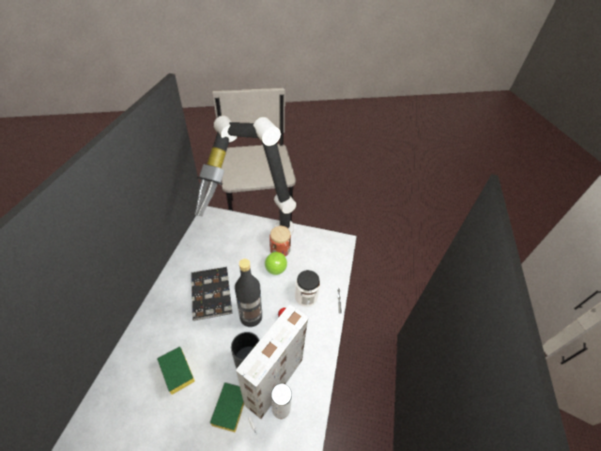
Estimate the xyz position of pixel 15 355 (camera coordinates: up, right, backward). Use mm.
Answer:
(-268, -587, -703)

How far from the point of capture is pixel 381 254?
230.5cm

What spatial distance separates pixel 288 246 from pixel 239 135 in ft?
1.45

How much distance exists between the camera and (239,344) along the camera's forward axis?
1.03 metres

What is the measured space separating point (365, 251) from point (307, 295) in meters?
1.28

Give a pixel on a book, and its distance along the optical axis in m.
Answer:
[210,293], 1.171 m

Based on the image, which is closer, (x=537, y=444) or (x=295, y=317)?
(x=537, y=444)

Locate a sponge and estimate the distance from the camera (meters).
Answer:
[228, 408], 0.916 meters

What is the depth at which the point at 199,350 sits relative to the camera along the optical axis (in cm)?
105.0

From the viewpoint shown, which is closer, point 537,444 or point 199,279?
point 537,444

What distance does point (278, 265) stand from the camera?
1197 mm

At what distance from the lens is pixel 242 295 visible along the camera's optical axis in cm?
96.9

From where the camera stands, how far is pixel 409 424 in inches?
54.14

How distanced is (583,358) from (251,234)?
57.70 inches

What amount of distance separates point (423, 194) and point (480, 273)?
6.036 feet

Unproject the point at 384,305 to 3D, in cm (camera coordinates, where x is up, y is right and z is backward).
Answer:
(-48.0, 50.2, -204.0)

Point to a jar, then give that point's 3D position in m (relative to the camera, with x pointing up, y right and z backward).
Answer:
(280, 241), at (-0.056, -0.073, -1.229)

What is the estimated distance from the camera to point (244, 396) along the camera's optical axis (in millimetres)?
863

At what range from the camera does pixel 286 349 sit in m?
0.81
